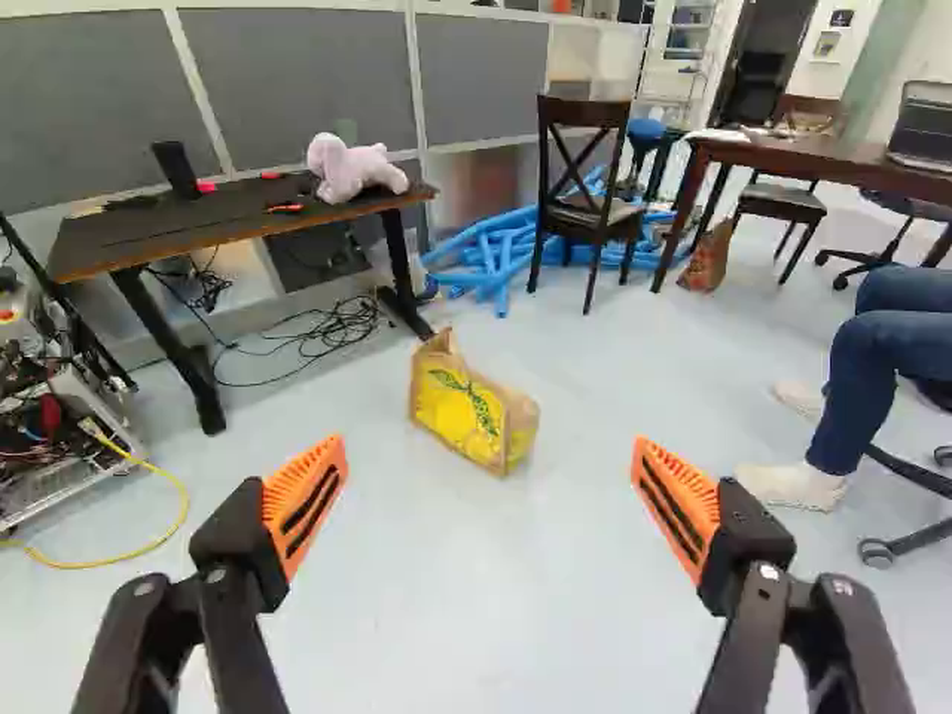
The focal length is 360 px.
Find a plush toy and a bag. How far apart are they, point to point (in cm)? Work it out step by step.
Plush toy: at (345, 170), depth ≈ 113.9 cm
Bag: at (484, 420), depth ≈ 110.0 cm
Offset in the image plane ≈ 91.6 cm
Depth offset = 113.9 − 110.0 = 3.9 cm
Distance = √(offset in the image plane² + depth offset²) = √(91.6² + 3.9²) = 91.7 cm
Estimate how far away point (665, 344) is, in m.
1.670
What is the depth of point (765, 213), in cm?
194.0
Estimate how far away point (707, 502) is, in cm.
11.5
